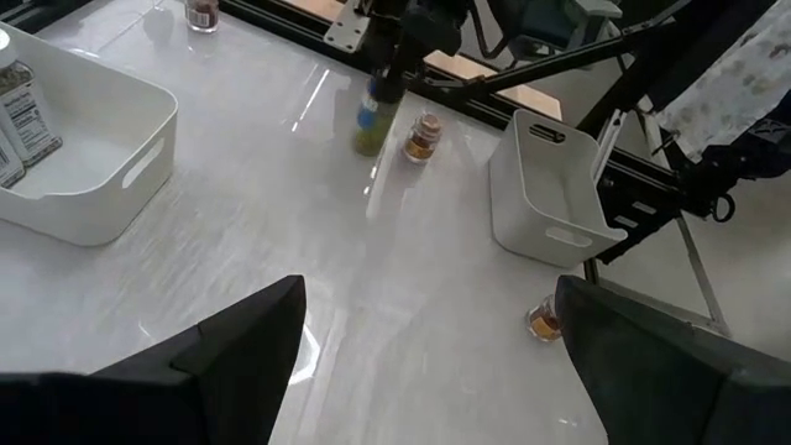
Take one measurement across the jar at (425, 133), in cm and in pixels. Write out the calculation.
Physical size ≈ 6.2 cm
Edge pixels: (414, 160), (433, 115)
Apparent size = √((433 − 414)² + (160 − 115)²) = 49 px
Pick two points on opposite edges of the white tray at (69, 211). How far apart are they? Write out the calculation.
Physical size ≈ 15.1 cm
Edge pixels: (38, 230), (97, 63)
Apparent size = √((97 − 38)² + (230 − 63)²) = 177 px
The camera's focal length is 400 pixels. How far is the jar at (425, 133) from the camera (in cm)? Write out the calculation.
Distance = focal length × physical size ÷ apparent size = 400 × 6.2 ÷ 49 = 50.6 cm
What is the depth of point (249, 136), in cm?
46.0
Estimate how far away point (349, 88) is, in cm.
57.4
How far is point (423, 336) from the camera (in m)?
0.386
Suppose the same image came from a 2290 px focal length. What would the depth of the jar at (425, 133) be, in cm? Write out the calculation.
Distance = focal length × physical size ÷ apparent size = 2290 × 6.2 ÷ 49 = 289.8 cm
